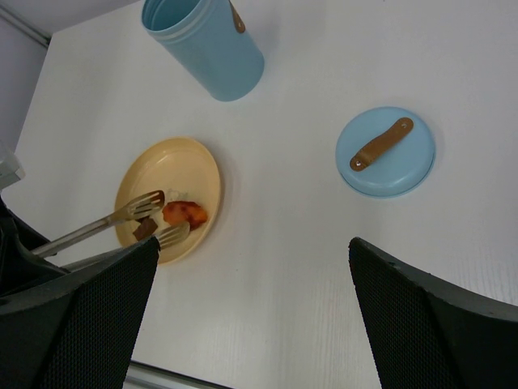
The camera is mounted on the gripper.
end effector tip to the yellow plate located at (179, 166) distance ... 37.9cm
